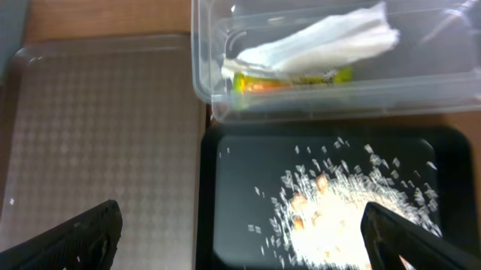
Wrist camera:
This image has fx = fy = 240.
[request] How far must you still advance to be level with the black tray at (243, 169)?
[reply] 18.2 centimeters.
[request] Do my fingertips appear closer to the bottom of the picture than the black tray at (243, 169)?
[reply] Yes.
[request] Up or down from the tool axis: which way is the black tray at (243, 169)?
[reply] Down.
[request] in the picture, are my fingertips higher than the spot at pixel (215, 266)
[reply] Yes.
